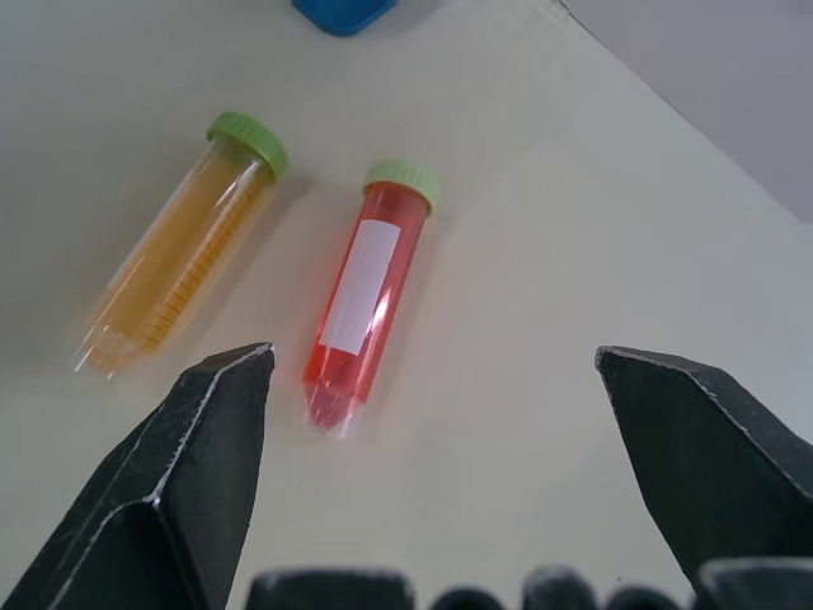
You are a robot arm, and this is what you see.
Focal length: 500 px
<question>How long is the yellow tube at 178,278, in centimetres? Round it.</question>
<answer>12 cm</answer>
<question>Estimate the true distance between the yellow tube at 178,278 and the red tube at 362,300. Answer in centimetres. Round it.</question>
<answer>7 cm</answer>
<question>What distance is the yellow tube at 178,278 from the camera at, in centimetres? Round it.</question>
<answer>20 cm</answer>
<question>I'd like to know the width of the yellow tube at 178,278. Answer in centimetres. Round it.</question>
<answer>3 cm</answer>
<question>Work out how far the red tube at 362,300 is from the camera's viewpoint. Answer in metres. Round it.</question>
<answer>0.21 m</answer>
